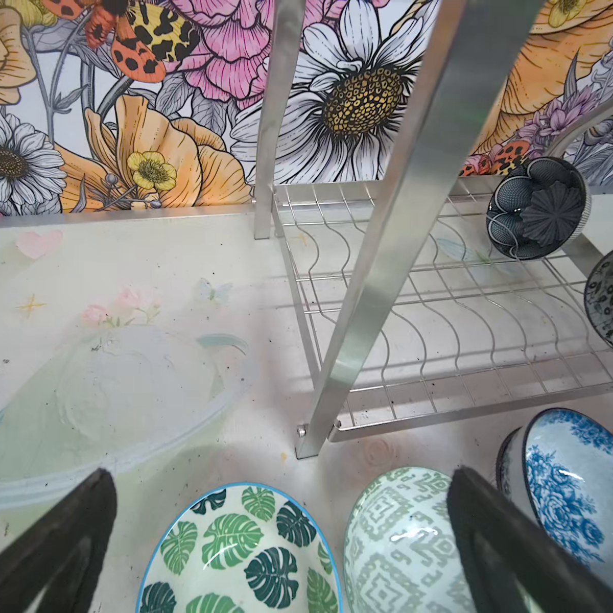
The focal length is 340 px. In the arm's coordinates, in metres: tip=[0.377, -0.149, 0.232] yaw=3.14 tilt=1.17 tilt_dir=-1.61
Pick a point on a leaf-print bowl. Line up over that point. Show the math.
Leaf-print bowl: at (243, 552)
Spot straight below the gripper: (259, 564)
Gap right in the picture ≈ -0.012 m
Gap up in the picture ≈ 0.007 m
Picture right, in the arm's axes = (cos(yaw), sin(yaw)) = (cos(3.14), sin(3.14)) = (-1.000, 0.002)
Picture up, in the arm's axes = (-sin(yaw), cos(yaw)) = (-0.002, -1.000)
Move = gap right · picture right + gap up · picture up = -0.012 · (-1.000, 0.002) + 0.007 · (-0.002, -1.000) = (0.012, -0.007) m
New position = tip + move = (0.377, -0.149) + (0.012, -0.007) = (0.389, -0.156) m
Length of the move = √(0.012² + (-0.007)²) = 0.014 m
Already lined up (within 0.02 m)? 0.014 < 0.02, so yes
